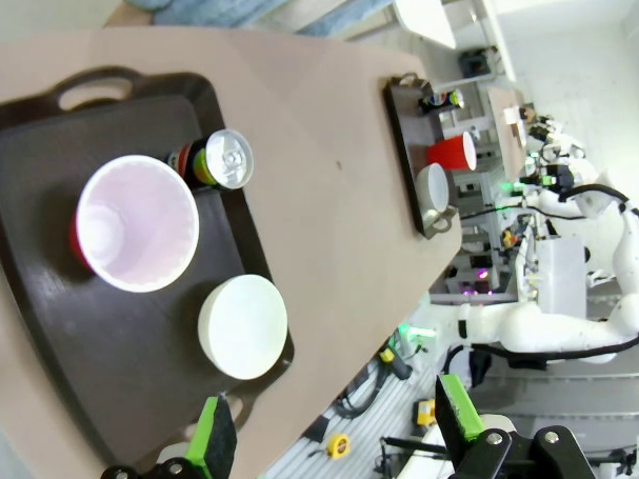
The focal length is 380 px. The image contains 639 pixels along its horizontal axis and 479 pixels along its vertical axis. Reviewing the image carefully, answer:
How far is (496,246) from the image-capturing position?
242.8 centimetres

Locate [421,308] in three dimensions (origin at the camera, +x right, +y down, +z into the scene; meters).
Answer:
(0.312, 0.211, 1.127)

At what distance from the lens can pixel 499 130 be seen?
2093 millimetres

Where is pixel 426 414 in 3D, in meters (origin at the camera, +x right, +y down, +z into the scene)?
(0.348, 0.563, 1.115)

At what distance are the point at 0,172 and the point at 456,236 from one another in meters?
1.113

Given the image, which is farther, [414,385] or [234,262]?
[414,385]

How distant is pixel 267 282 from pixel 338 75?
0.445 metres

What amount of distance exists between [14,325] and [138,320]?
0.424 ft

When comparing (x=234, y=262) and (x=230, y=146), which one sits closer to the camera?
(x=230, y=146)

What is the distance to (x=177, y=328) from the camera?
38.3 cm

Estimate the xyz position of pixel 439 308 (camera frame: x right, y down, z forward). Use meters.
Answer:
(0.360, 0.207, 1.096)

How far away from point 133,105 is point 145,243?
0.158 metres

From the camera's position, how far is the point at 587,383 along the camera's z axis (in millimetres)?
2785

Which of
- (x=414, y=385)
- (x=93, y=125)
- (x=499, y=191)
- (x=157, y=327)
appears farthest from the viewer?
(x=499, y=191)

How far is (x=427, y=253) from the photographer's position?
928 mm

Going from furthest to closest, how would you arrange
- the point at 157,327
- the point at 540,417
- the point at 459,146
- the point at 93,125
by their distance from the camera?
the point at 540,417
the point at 459,146
the point at 157,327
the point at 93,125

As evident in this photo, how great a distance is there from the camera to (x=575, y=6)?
2.736 meters

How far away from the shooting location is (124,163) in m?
0.244

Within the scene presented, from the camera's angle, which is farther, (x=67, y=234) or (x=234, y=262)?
(x=234, y=262)

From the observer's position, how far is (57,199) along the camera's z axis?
28.9 centimetres

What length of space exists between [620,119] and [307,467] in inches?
180.18

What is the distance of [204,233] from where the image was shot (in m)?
0.421

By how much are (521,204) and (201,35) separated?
2486 millimetres
